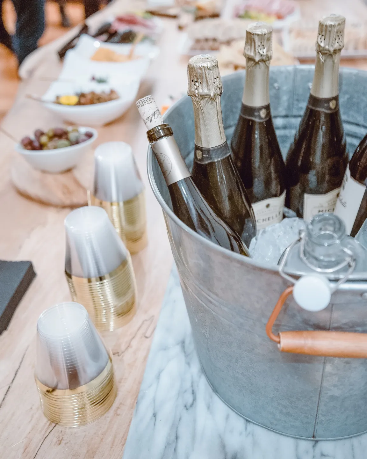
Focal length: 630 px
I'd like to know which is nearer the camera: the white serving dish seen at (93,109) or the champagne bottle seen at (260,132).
the champagne bottle
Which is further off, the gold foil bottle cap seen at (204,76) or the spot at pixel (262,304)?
the gold foil bottle cap seen at (204,76)
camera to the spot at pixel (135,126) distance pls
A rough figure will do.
124 cm
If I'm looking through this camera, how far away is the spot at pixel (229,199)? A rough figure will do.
82 cm
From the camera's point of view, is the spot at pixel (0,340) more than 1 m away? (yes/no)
no
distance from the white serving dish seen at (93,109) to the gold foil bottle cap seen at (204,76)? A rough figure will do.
57 cm
